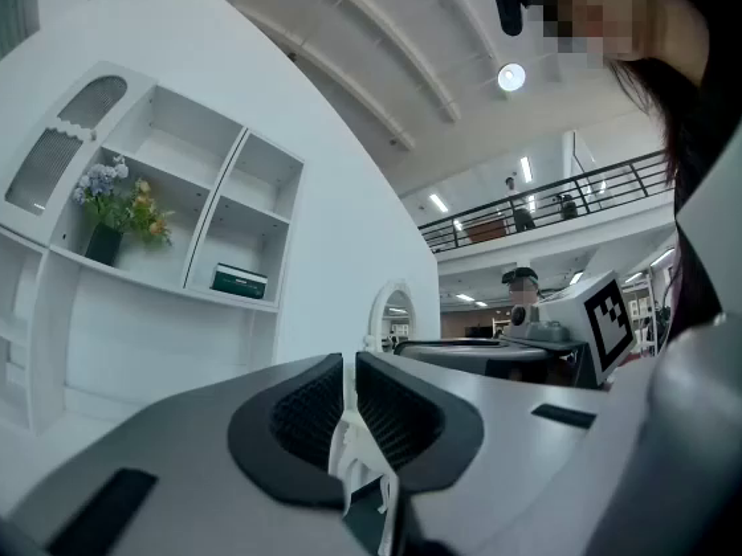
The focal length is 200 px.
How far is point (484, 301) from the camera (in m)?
5.888
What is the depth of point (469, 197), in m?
4.738
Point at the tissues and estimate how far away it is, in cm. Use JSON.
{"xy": [239, 281], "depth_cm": 56.1}
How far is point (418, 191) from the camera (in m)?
5.191
